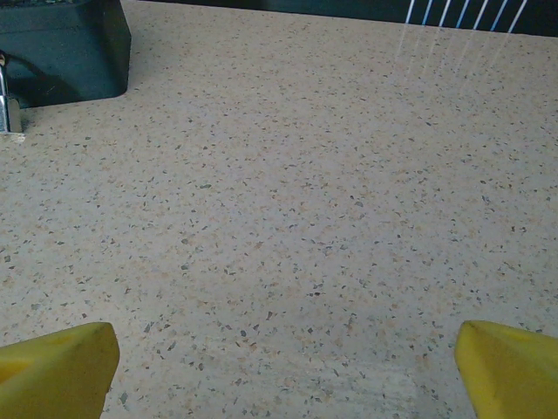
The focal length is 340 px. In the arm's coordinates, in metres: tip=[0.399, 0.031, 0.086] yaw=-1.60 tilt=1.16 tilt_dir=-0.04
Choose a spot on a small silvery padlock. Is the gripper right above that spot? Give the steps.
Small silvery padlock: pixel (10, 118)
Where the gripper would land: (280, 400)
Gap right in the image ≈ -0.200 m
Gap up in the image ≈ 0.180 m
Image right, in the arm's axes = (cos(yaw), sin(yaw)) = (cos(-1.60), sin(-1.60)) = (-0.029, -1.000)
Image up, in the arm's axes = (-sin(yaw), cos(yaw)) = (1.000, -0.029)
Move = gap right × image right + gap up × image up = -0.200 × (-0.029, -1.000) + 0.180 × (1.000, -0.029) = (0.186, 0.195) m
Goal = tip + move = (0.399, 0.031) + (0.186, 0.195) = (0.585, 0.226) m
Distance to move = √(0.186² + 0.195²) = 0.269 m
Lined up (within 0.02 m)? 0.269 ≥ 0.02, so no
